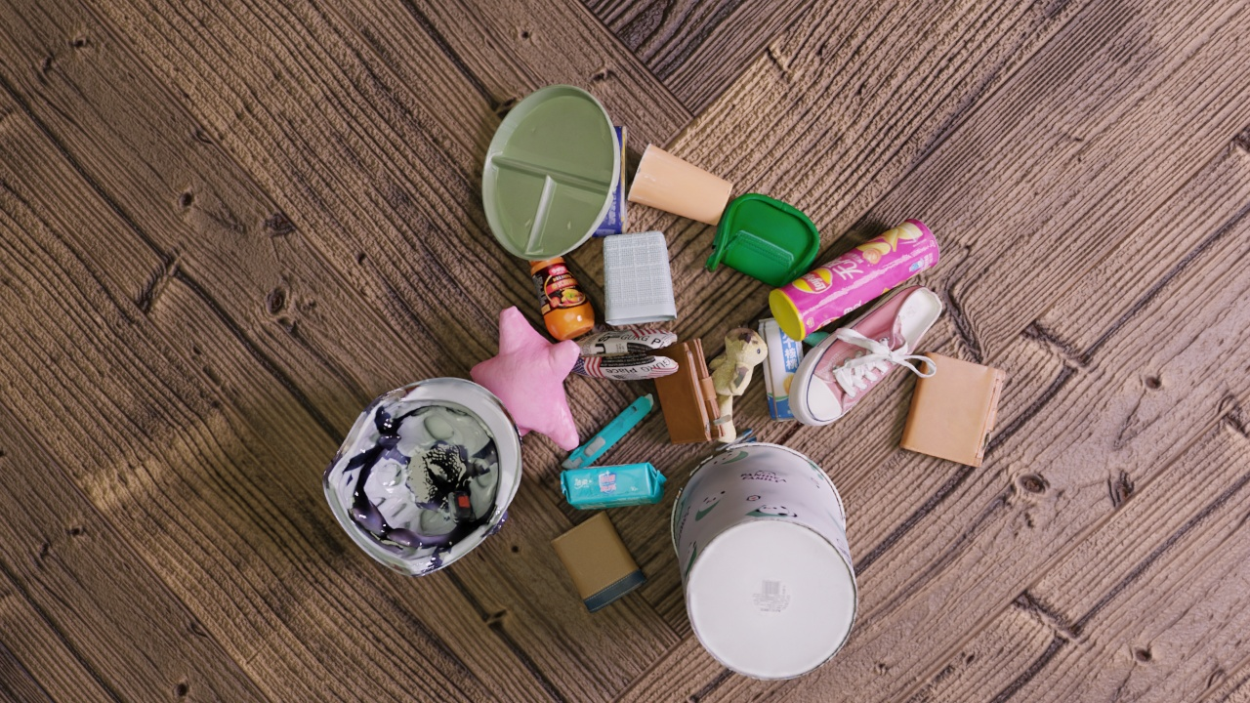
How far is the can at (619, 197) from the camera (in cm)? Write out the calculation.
Endpoints: (624, 127), (602, 237)
Real size ~ 14.8 cm
Apparent size = sqrt((624 - 602)**2 + (237 - 127)**2) = 112 px
Focal length ~ 900 px
Depth = focal length * real size / apparent size = 900 * 14.8 / 112 = 118.9 cm
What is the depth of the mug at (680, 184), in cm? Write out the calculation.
Endpoints: (636, 169), (726, 204)
Real size ~ 12.6 cm
Apparent size = sqrt((726 - 636)**2 + (204 - 169)**2) = 97 px
Depth = focal length * real size / apparent size = 900 * 12.6 / 97 = 116.9 cm
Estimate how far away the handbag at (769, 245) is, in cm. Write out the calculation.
Endpoints: (717, 225), (816, 256)
Real size ~ 13.4 cm
Apparent size = sqrt((816 - 717)**2 + (256 - 225)**2) = 104 px
Depth = focal length * real size / apparent size = 900 * 13.4 / 104 = 116.0 cm
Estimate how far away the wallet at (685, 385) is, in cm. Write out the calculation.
Endpoints: (675, 343), (700, 442)
Real size ~ 13.3 cm
Apparent size = sqrt((700 - 675)**2 + (442 - 343)**2) = 102 px
Depth = focal length * real size / apparent size = 900 * 13.3 / 102 = 117.4 cm
